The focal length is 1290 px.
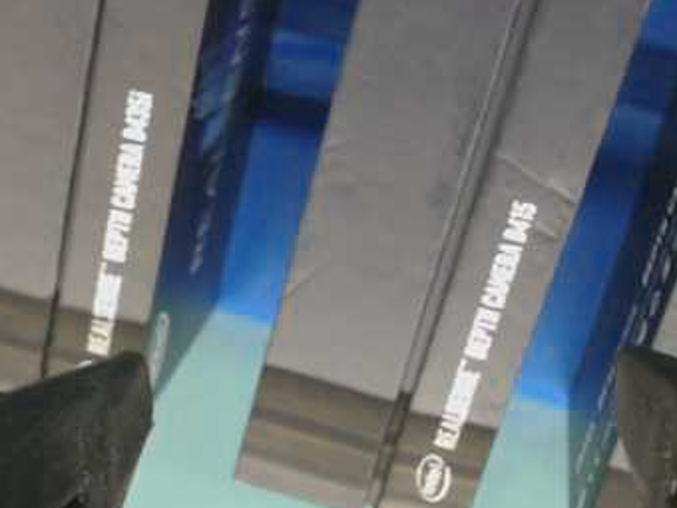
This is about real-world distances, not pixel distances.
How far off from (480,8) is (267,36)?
11.2cm

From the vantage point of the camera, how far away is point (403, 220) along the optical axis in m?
0.270

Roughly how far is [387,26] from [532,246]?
5.4 centimetres

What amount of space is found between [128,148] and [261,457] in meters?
0.076

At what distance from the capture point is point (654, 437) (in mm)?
146

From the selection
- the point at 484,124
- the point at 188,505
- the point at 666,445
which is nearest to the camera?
the point at 666,445

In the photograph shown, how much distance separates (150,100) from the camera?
0.886ft

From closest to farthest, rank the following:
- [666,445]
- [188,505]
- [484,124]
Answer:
[666,445] → [484,124] → [188,505]

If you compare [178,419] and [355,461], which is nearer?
[355,461]

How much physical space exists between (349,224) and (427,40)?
0.137 ft

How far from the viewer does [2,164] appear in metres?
0.279

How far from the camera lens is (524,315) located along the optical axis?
0.273 meters

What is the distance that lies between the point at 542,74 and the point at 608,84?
0.013 meters

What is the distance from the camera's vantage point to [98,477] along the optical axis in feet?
0.477

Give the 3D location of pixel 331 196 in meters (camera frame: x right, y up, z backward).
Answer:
(-0.002, 0.012, -0.271)

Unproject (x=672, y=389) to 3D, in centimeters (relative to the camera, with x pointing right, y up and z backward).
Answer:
(3.5, -1.4, -13.5)

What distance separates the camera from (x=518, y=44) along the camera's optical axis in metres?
0.254

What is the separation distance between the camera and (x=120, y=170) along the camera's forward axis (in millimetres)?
276

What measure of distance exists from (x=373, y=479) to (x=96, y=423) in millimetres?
159

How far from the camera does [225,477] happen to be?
0.332 m

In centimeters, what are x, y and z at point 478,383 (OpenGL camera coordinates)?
(3.0, -2.8, -27.9)

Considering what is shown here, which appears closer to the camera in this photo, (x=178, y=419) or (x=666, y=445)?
(x=666, y=445)
